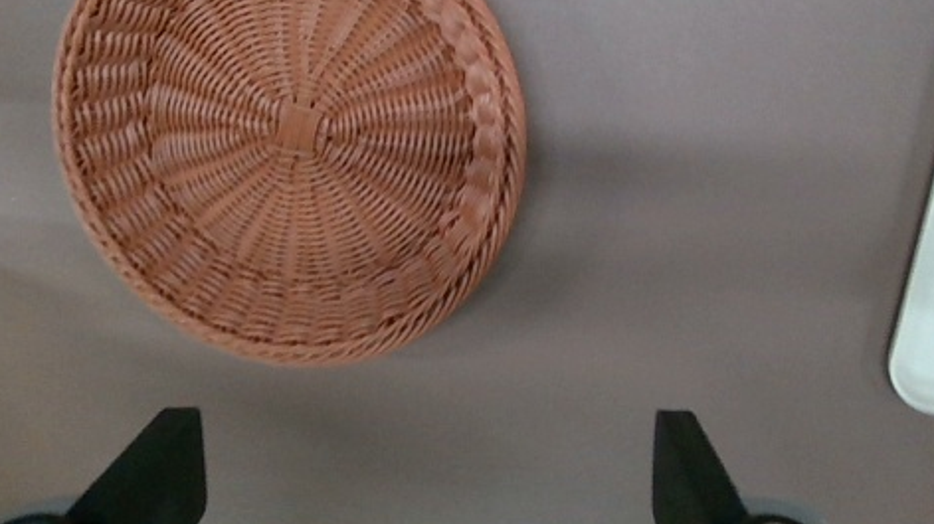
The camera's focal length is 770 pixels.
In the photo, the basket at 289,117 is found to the left of the gripper.
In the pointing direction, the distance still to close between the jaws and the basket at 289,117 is 13.7 inches.
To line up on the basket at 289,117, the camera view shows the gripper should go up.
